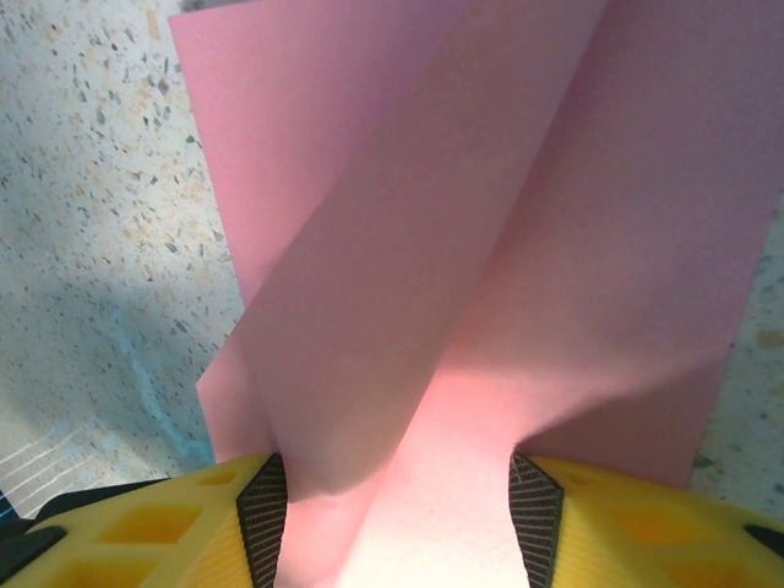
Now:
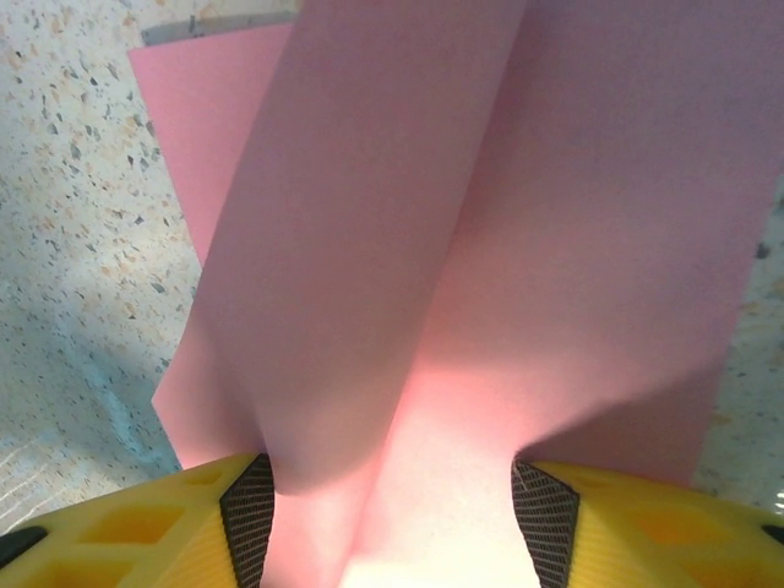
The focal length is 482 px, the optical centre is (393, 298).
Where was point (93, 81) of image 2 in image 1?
[114, 46]
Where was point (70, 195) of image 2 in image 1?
[97, 161]
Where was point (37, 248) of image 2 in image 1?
[70, 215]
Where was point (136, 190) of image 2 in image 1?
[151, 150]
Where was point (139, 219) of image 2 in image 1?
[153, 179]
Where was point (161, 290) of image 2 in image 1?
[173, 250]
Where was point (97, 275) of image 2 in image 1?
[120, 238]
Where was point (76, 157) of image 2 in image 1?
[101, 122]
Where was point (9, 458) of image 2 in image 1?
[51, 431]
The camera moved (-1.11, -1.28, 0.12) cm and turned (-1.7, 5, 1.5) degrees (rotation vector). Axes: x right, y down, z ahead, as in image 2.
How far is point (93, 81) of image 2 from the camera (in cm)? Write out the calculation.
Same point in image 1: (114, 46)
Lens distortion: small
Corrected for the turn = (114, 46) rotated by (1.7, -5, -1.5) degrees = (42, 21)
Parallax in y = 21 - 81 = -60 px
Pixels from centre = 21 - 298 = -277 px
Depth = (focal length × move down - pixels from centre × move ahead) / parallax = (482 × (-1.28) - (-277) × 0.12) / (-60) = (-616.96 - (-33.24)) / (-60) = -583.72 / (-60) = 9.7 cm
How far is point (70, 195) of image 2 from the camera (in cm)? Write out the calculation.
Same point in image 1: (97, 161)
Lens distortion: small
Corrected for the turn = (97, 161) rotated by (1.7, -5, -1.5) degrees = (28, 145)
Parallax in y = 145 - 195 = -50 px
Pixels from centre = 145 - 298 = -153 px
Depth = (focal length × move down - pixels from centre × move ahead) / parallax = (482 × (-1.28) - (-153) × 0.12) / (-50) = (-616.96 - (-18.36)) / (-50) = -598.6 / (-50) = 12.0 cm
